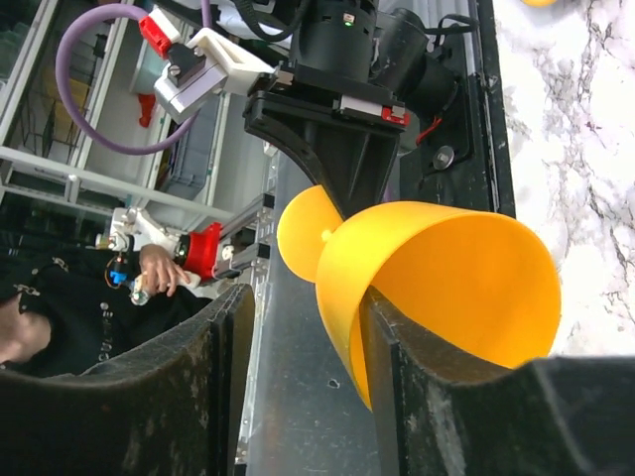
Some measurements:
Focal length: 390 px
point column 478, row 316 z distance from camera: 17.7 cm
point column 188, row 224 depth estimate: 228.2 cm
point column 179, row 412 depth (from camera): 7.1 cm
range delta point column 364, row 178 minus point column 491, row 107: -15.8 cm
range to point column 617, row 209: 30.3 cm
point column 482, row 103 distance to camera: 44.6 cm
